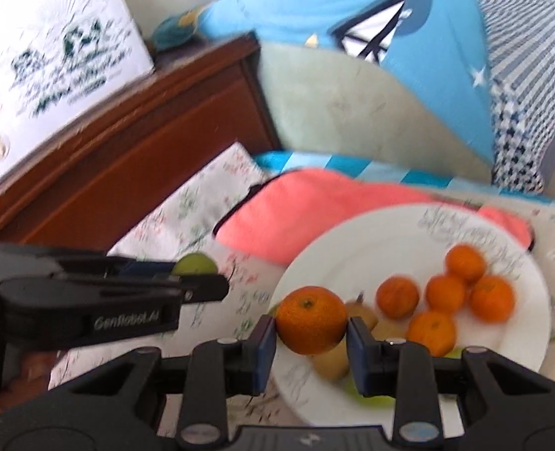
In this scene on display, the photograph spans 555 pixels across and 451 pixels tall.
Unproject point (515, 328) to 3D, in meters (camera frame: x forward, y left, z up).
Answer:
(0.200, -0.155, -0.067)

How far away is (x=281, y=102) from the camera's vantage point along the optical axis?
51.4cm

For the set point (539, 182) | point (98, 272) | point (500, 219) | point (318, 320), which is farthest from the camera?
point (539, 182)

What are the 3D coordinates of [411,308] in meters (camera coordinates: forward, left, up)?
(0.233, -0.089, -0.056)

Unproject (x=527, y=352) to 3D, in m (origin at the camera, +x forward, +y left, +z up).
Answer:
(0.183, -0.154, -0.079)

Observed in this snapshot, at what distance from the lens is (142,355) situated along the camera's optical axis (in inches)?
3.41

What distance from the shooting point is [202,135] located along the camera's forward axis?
475 millimetres

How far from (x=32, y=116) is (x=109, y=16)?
15.8 cm

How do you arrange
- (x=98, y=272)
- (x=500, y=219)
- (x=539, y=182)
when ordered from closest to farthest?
(x=98, y=272), (x=500, y=219), (x=539, y=182)

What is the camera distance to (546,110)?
516 millimetres

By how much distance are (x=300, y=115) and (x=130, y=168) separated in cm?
23.9

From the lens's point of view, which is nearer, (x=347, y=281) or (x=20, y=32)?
(x=347, y=281)

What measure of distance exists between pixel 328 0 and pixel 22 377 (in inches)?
16.38

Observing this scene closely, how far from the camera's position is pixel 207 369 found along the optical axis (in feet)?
0.260

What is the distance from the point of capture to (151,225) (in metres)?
0.429

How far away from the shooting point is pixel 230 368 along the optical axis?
9.1 cm

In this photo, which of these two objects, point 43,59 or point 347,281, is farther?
point 43,59

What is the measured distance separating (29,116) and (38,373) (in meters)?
0.336

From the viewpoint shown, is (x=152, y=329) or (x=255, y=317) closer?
(x=152, y=329)

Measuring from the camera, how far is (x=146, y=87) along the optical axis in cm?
39.2

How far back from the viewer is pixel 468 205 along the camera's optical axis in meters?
0.307

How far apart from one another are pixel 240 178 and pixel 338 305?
36.5cm

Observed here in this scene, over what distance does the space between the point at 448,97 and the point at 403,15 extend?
0.298 ft
